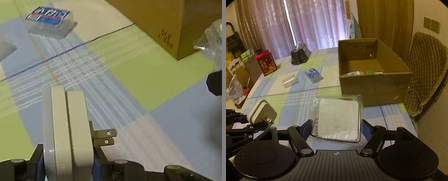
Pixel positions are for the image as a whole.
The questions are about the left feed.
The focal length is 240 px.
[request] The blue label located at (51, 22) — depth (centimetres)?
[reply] 40.7 centimetres
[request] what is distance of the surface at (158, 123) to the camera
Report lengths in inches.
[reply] 11.8 inches
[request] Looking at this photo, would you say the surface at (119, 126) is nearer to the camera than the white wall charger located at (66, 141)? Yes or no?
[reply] No
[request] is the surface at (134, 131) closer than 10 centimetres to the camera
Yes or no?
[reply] No
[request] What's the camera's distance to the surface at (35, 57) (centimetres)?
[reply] 39.1 centimetres
